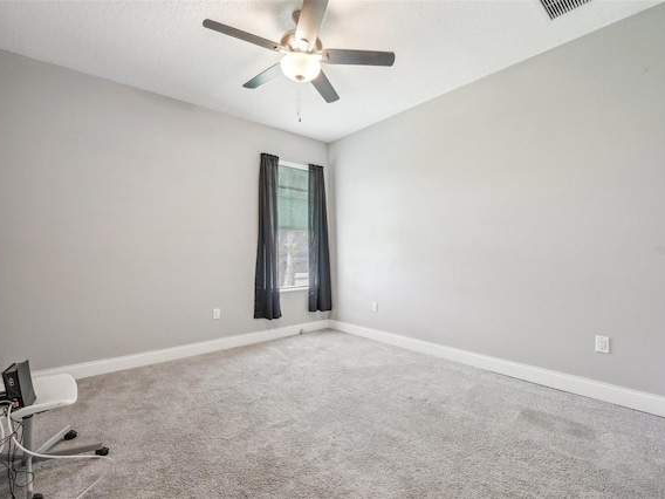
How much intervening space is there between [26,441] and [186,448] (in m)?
0.73

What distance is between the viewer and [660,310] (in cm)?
218

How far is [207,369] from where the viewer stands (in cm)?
291

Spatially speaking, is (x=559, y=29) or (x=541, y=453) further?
(x=559, y=29)

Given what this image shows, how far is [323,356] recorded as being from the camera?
331 cm

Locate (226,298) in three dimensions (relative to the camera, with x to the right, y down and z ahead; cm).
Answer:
(-123, 56, 360)

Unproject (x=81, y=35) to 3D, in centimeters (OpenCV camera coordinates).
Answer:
(-187, -159, 228)

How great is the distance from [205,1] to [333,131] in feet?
7.82

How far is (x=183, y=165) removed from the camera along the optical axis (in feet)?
10.8

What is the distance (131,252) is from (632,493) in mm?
3770

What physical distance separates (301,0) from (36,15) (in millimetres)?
1826

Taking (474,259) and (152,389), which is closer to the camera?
(152,389)

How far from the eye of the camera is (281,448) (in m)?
1.76

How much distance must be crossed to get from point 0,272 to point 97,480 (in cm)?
194

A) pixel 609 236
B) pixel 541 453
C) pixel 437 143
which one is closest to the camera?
pixel 541 453

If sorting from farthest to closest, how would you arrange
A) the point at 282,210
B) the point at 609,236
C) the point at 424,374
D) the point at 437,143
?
1. the point at 282,210
2. the point at 437,143
3. the point at 424,374
4. the point at 609,236

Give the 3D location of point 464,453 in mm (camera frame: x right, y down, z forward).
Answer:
(712, 1109, 1740)

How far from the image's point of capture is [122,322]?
2.90 m

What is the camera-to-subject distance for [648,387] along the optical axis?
222cm

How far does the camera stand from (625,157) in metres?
2.30

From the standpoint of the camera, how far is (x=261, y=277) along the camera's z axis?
12.4 ft

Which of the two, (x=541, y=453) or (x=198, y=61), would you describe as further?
(x=198, y=61)

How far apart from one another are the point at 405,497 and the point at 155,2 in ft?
10.3
